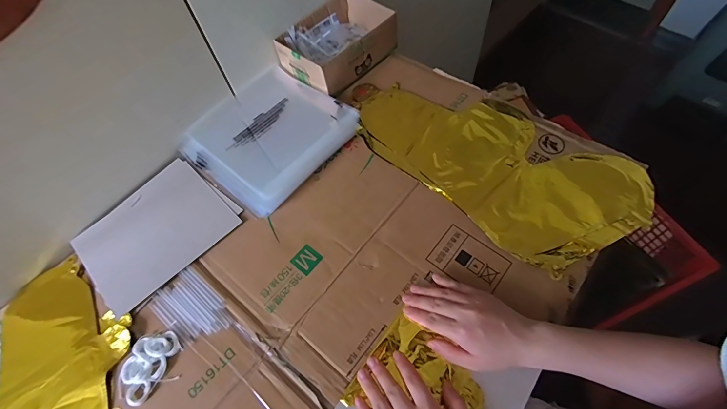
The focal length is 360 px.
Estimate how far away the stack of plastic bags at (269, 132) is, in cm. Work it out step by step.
Edge pixels: (217, 184), (317, 90)
Physical size ≈ 22.2 cm
Size in the image = √((317 − 217)² + (184 − 90)²) = 137 px
Depth = focal length × physical size / size in the image = 360 × 22.2 / 137 = 58.3 cm
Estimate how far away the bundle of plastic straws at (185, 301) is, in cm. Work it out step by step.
Edge pixels: (179, 273), (229, 327)
Physical size ≈ 9.4 cm
Size in the image = √((229 − 179)² + (327 − 273)²) = 74 px
Depth = focal length × physical size / size in the image = 360 × 9.4 / 74 = 45.7 cm
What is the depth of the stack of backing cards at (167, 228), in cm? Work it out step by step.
Edge pixels: (93, 283), (212, 188)
Physical size ≈ 22.0 cm
Size in the image = √((212 − 93)² + (283 − 188)²) = 152 px
Depth = focal length × physical size / size in the image = 360 × 22.0 / 152 = 52.1 cm
